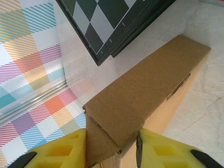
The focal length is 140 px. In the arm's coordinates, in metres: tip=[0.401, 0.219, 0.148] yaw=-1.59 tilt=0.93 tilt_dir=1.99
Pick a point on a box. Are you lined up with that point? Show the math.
Box: pixel (147, 90)
Going straight down, the gripper lands at: (188, 73)
Error right in the image ≈ -0.006 m
Error up in the image ≈ 0.012 m, after correcting for the viewing angle (in raw pixels, the point is below the landing spot)
Image right, in the arm's axes = (cos(yaw), sin(yaw)) = (cos(-1.59), sin(-1.59)) = (-0.019, -1.000)
Image up, in the arm's axes = (-sin(yaw), cos(yaw)) = (1.000, -0.019)
Move = error right × image right + error up × image up = -0.006 × (-0.019, -1.000) + 0.012 × (1.000, -0.019) = (0.012, 0.006) m
Goal = tip + move = (0.401, 0.219) + (0.012, 0.006) = (0.413, 0.225) m
Length of the move = √(0.012² + 0.006²) = 0.013 m
Lined up (within 0.02 m)? 0.013 < 0.02, so yes
